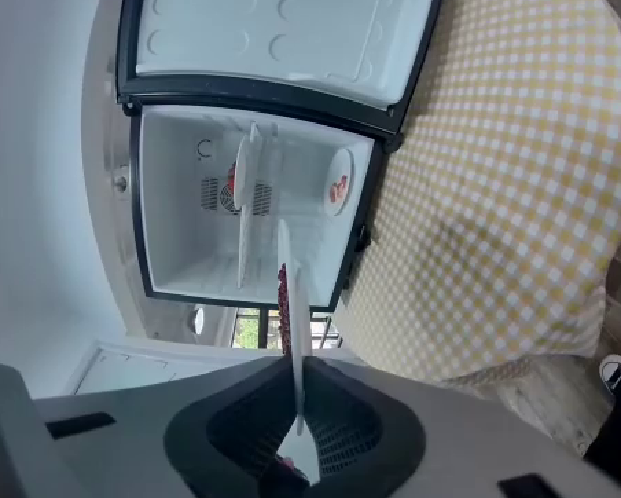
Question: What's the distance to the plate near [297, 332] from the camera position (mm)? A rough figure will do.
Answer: It's roughly 107 mm from the lens.

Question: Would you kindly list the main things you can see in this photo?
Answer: Open fridge or freezer, plates, food, checked cloth, window, gripper.

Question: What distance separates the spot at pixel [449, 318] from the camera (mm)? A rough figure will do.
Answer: Maybe 226 mm.

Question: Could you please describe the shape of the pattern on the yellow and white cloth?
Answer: The pattern is made up of small squares in a checked layout.

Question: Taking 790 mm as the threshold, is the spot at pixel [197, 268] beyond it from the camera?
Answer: nope

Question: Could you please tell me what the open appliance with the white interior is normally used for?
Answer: It is normally used for keeping food cold or frozen.

